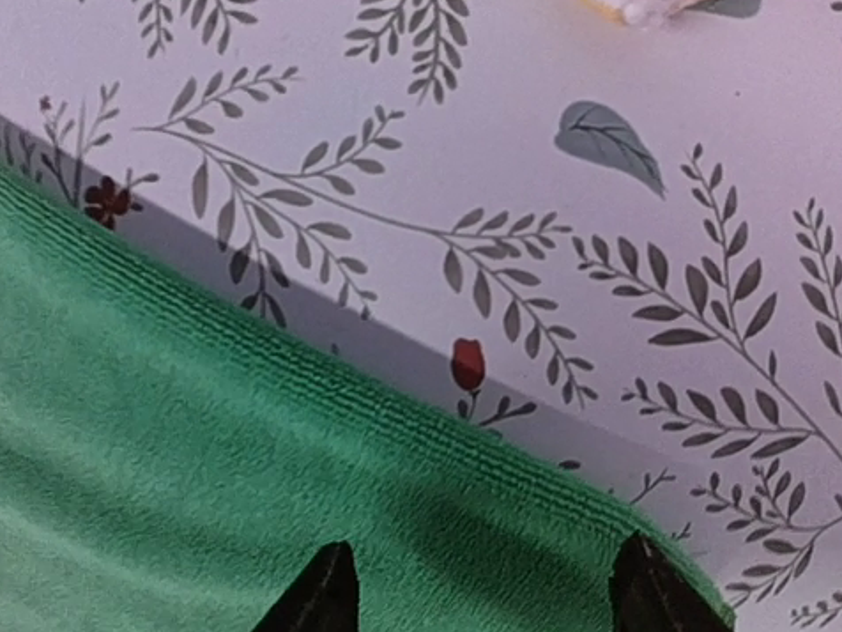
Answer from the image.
**Question:** Is the right half of the image free of the part of the green cloth at (133, 459)?
**Answer:** yes

**Question:** Turning the picture 90 degrees clockwise into portrait, which half would hold the green cloth at (133, 459), the top or bottom?
**Answer:** top

